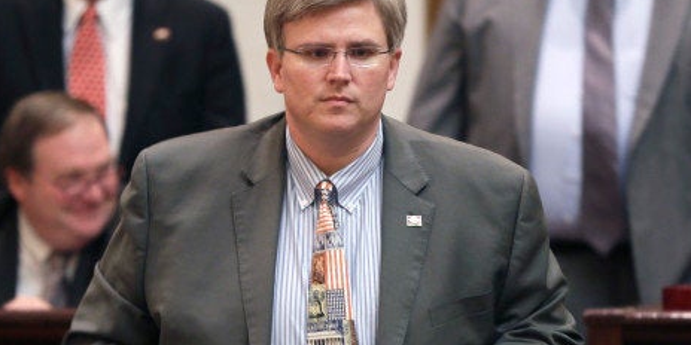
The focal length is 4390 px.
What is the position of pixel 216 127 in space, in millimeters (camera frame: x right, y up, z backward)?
(-391, 138, -13310)

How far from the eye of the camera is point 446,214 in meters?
7.86

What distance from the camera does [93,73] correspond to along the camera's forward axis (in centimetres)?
1330

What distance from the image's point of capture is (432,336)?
768cm

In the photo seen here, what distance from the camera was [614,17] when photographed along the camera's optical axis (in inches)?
470

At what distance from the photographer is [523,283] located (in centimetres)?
784

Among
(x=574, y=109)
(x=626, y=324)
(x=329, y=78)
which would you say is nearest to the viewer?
(x=329, y=78)

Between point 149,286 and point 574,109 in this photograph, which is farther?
point 574,109

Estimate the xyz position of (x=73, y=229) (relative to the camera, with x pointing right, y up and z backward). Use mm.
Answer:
(-745, -157, -12034)

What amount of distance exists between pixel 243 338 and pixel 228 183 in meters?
0.39

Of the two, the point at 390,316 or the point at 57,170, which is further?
the point at 57,170

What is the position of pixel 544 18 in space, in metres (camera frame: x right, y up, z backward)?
(0.54, 0.42, -12.00)

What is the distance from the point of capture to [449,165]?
26.2 feet

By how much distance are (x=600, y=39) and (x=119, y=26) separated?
6.85 feet

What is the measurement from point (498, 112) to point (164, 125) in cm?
153

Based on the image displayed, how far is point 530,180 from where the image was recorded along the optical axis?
798 centimetres

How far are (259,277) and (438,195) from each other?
385 mm

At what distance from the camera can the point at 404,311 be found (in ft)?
25.1

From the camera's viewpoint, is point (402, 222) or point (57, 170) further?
point (57, 170)

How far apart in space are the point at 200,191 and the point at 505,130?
13.4 feet

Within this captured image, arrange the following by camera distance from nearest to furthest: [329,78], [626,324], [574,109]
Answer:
[329,78], [626,324], [574,109]

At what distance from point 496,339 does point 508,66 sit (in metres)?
4.13

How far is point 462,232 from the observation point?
7822 mm
